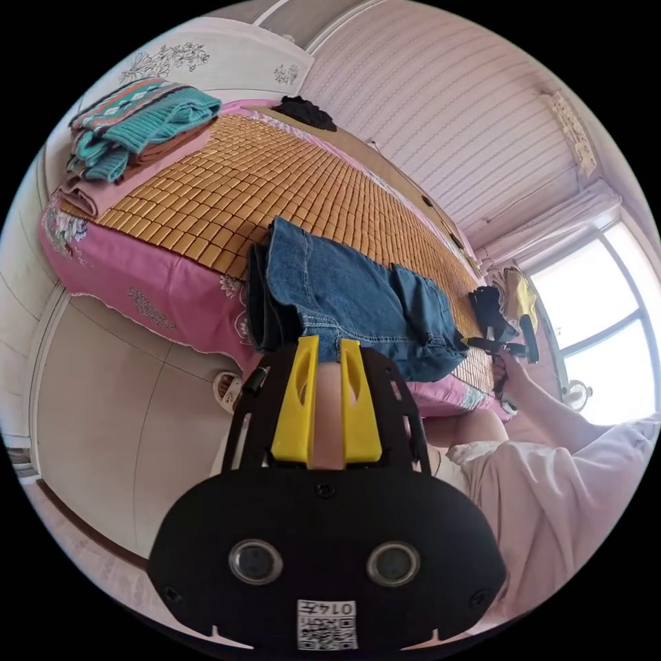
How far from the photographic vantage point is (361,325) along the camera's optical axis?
310 millimetres

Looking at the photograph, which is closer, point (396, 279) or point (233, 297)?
point (233, 297)

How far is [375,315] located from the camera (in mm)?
337

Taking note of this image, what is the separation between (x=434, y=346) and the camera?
41.4cm

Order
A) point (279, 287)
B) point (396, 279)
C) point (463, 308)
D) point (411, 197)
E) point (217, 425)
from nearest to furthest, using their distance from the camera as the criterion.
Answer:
point (279, 287), point (396, 279), point (217, 425), point (463, 308), point (411, 197)

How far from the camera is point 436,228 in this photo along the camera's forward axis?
106.3 centimetres

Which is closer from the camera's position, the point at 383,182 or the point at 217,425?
the point at 217,425

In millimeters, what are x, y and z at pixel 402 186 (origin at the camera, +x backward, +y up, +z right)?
(-1078, 1068, 482)

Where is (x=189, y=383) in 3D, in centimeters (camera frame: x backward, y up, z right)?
(-57.6, -17.2, -52.9)

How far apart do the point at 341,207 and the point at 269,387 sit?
568 mm

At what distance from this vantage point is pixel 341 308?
294 mm

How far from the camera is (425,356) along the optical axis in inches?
15.57

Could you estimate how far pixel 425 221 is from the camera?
3.170ft

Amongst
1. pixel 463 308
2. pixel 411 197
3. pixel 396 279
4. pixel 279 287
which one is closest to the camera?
pixel 279 287

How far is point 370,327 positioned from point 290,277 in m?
0.153

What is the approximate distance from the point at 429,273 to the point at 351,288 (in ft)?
1.704

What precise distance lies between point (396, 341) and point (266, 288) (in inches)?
9.78

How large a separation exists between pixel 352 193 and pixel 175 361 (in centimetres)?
87.7

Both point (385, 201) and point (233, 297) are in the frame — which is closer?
point (233, 297)

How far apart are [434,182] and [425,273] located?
5.732 feet

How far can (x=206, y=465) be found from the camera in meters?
0.510

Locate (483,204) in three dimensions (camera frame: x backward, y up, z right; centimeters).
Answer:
(-144.0, 146.3, 164.8)

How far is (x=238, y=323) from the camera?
0.913ft
